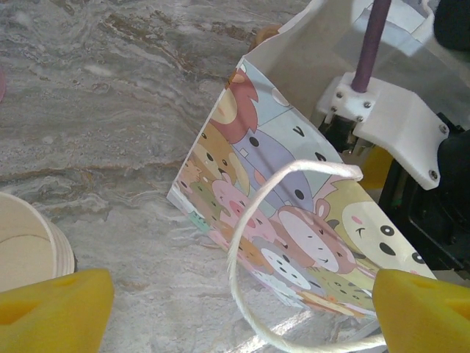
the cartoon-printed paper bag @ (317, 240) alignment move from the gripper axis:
4.8 cm right, 4.5 cm down
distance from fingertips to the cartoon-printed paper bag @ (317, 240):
10.4 cm
